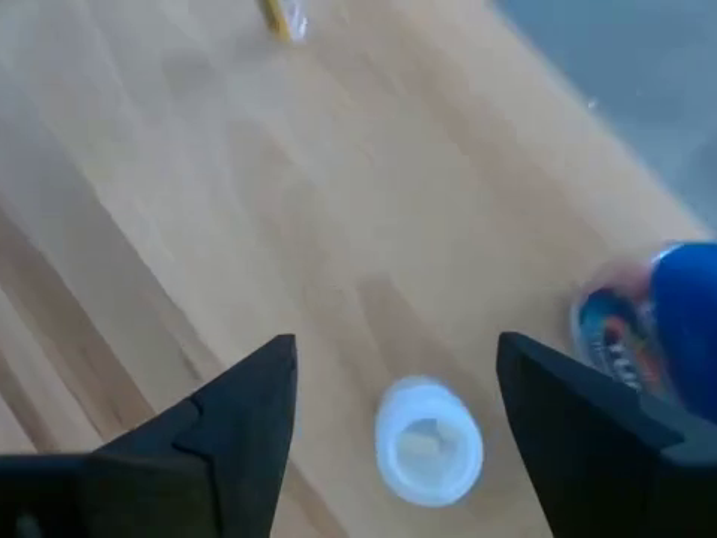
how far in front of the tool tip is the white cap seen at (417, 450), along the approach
The along-axis distance from the fingertips to the white cap seen at (417, 450) works out to 2.5 in.
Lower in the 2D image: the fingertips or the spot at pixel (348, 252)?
The fingertips are lower in the 2D image.
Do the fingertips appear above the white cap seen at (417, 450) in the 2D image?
Yes.
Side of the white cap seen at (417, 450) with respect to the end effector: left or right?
To center on the white cap seen at (417, 450), the arm must translate right.
